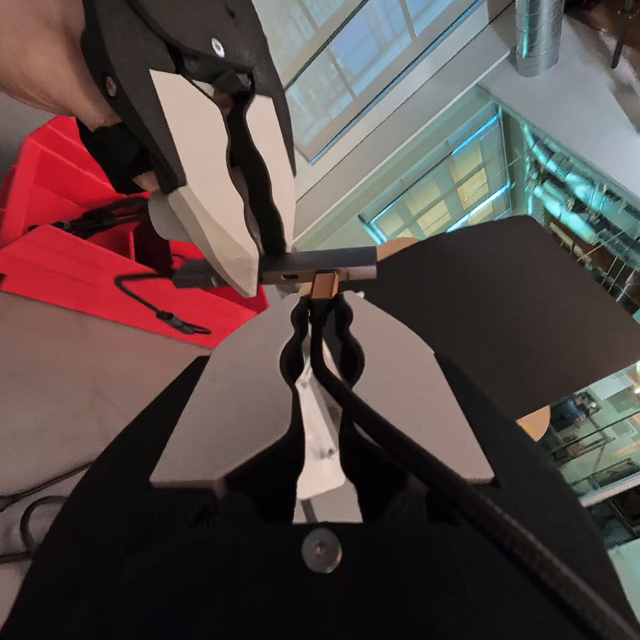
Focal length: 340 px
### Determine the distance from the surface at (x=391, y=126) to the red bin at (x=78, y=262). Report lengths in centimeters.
Close to 362.8 centimeters.

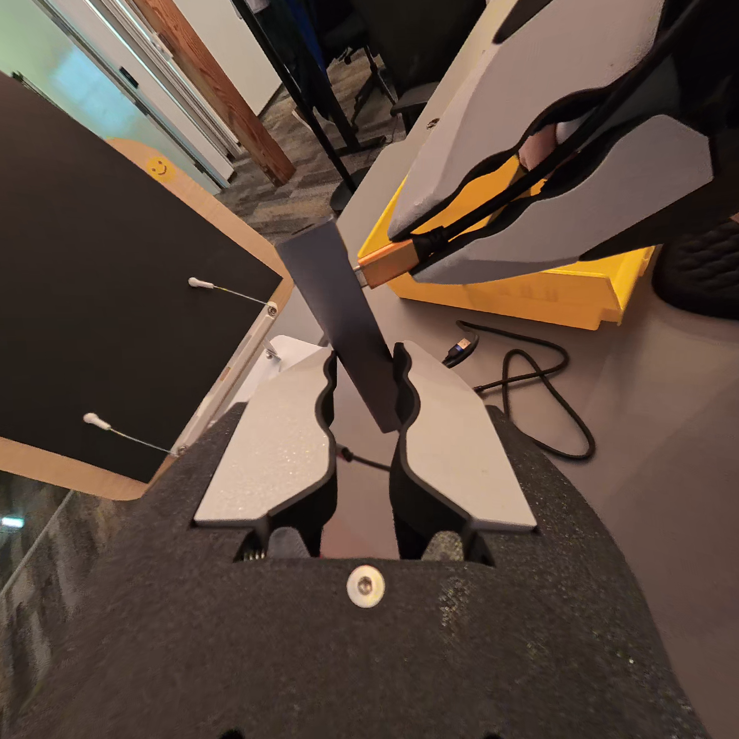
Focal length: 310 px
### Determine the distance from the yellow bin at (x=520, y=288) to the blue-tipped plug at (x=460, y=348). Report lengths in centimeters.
Close to 10.1 centimeters.

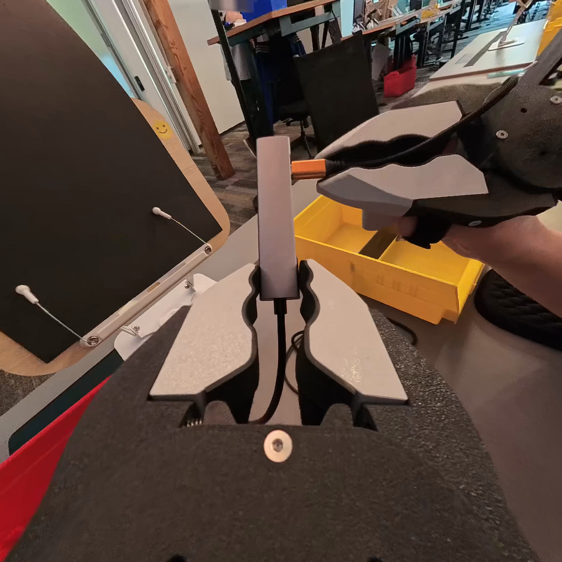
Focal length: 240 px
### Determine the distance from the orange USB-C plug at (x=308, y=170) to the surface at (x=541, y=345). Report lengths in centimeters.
Close to 38.0 centimeters.

